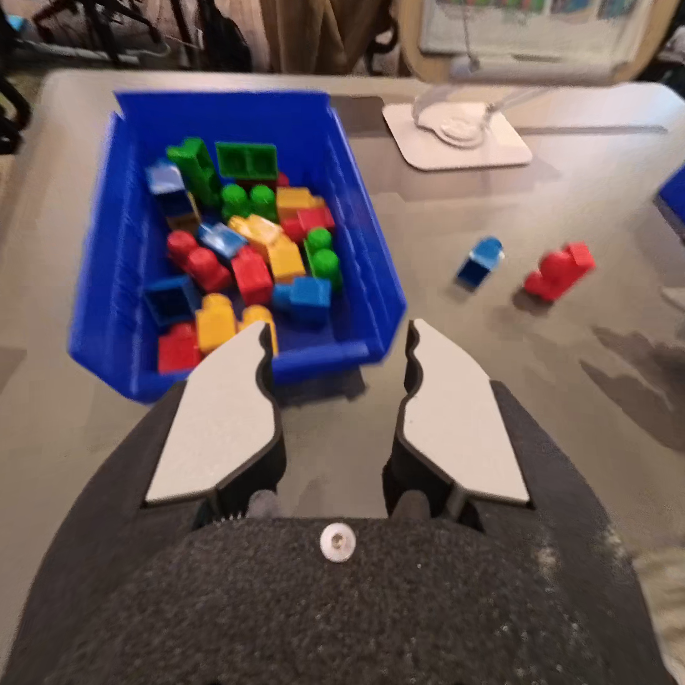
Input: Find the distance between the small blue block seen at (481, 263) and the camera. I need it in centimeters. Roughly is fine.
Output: Depth: 32 cm.
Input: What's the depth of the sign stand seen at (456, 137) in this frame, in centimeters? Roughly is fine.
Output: It's roughly 46 cm from the lens.
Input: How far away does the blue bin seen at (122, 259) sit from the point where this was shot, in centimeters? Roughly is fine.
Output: 23 cm from the camera.
